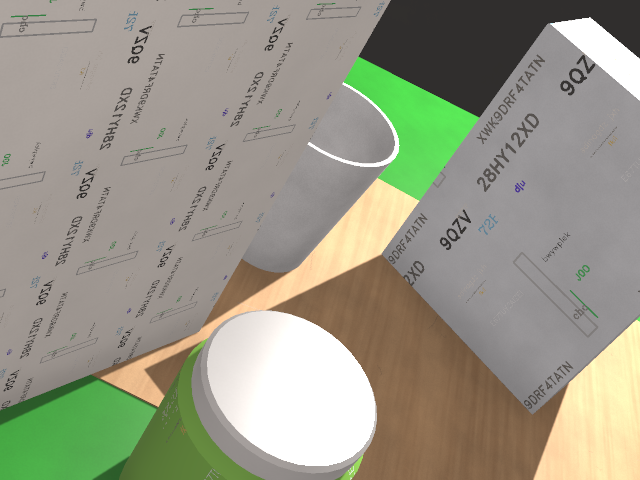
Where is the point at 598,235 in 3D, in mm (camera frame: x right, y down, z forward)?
(172, -3, 534)

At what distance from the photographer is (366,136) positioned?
57.1 centimetres

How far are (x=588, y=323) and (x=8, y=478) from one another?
35.6 centimetres

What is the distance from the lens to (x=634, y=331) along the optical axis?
0.734 metres

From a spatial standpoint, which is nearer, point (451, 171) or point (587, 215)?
point (587, 215)

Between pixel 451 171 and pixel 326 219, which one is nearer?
pixel 326 219

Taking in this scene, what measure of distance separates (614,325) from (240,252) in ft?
0.803

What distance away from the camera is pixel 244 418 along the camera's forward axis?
1.119 feet

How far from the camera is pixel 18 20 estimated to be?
24.6cm

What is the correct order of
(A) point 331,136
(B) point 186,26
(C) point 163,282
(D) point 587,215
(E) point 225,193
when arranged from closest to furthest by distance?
(B) point 186,26, (E) point 225,193, (C) point 163,282, (D) point 587,215, (A) point 331,136

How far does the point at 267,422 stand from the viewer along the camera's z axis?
0.345m

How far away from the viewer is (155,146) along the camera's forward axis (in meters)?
0.339

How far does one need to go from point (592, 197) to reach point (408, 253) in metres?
0.149

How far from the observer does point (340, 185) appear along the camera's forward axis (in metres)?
0.518

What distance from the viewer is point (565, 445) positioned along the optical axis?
59.2 centimetres

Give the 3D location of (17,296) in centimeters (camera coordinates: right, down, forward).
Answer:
(-12.4, 2.3, 35.5)

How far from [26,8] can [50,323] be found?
0.182 m
